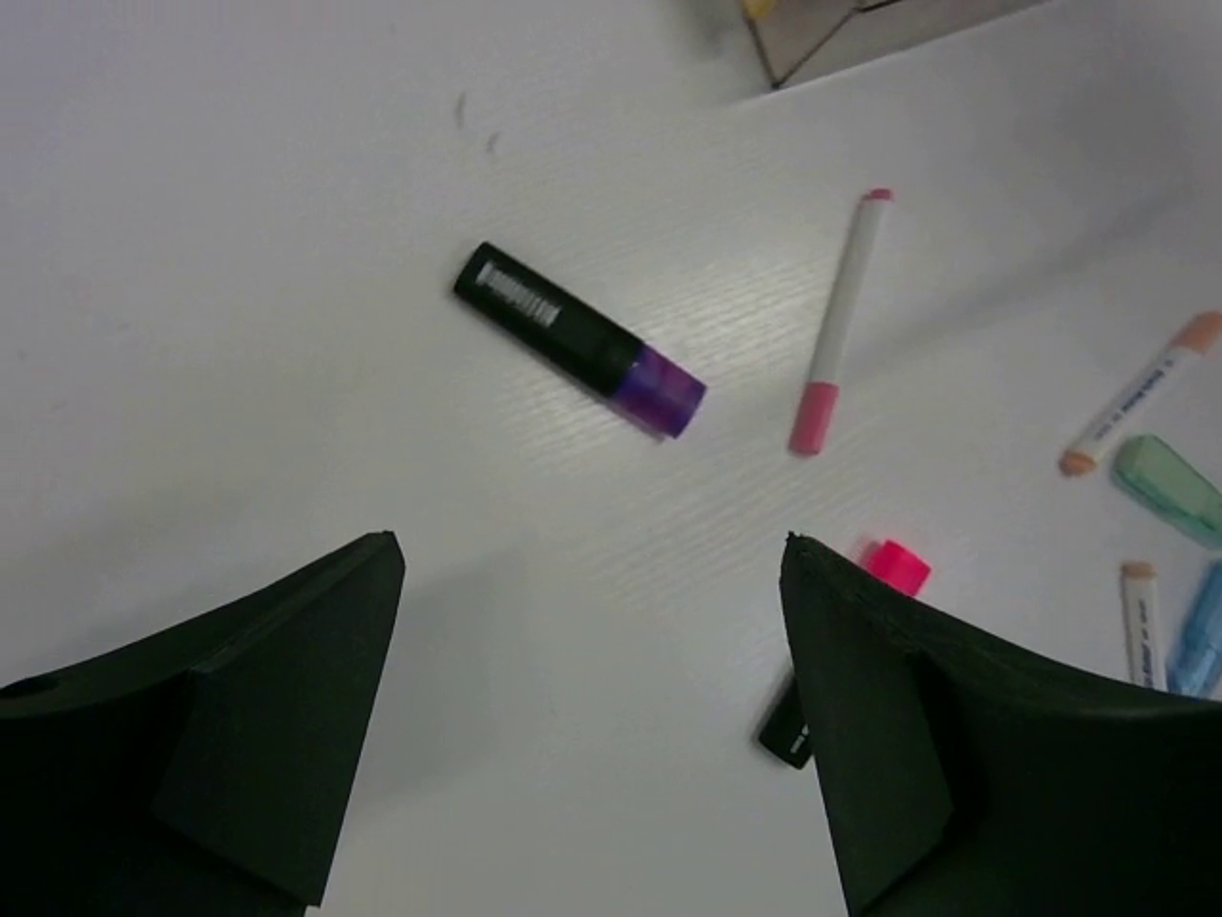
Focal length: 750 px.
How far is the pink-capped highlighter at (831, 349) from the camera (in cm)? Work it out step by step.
Actual size ≈ 12.3 cm
Endpoints: (803, 453), (876, 190)
Size in pixels = √((876 - 803)² + (453 - 190)²) = 273 px
Distance from the camera = focal length × actual size / size in pixels = 750 × 12.3 / 273 = 33.8 cm
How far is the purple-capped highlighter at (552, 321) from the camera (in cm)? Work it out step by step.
Actual size ≈ 10.3 cm
Endpoints: (469, 263), (690, 417)
Size in pixels = √((690 - 469)² + (417 - 263)²) = 269 px
Distance from the camera = focal length × actual size / size in pixels = 750 × 10.3 / 269 = 28.7 cm
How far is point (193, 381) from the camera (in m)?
0.264
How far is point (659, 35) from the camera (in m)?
0.310
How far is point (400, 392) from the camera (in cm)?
28.2
